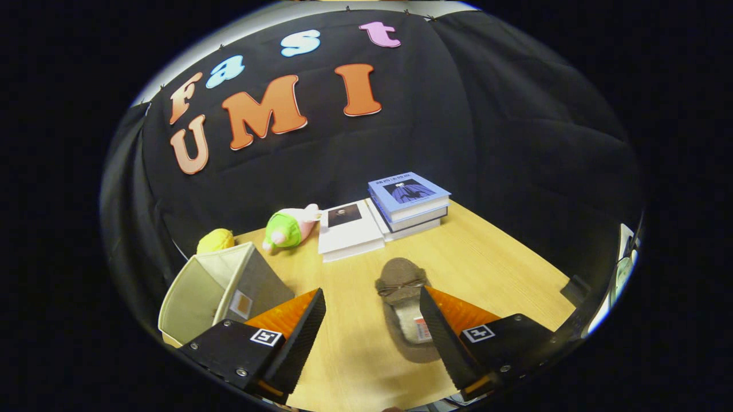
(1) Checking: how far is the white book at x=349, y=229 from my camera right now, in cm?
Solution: That's 49.3 centimeters.
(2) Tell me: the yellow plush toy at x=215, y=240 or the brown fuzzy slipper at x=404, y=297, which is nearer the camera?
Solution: The brown fuzzy slipper is nearer.
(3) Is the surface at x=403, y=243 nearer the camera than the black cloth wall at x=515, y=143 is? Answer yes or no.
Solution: Yes
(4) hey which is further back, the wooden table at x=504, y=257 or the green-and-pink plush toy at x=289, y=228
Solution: I think the green-and-pink plush toy.
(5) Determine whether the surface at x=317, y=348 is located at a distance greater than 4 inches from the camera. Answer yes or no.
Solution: Yes
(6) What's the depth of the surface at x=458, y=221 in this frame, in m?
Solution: Looks like 0.483 meters.
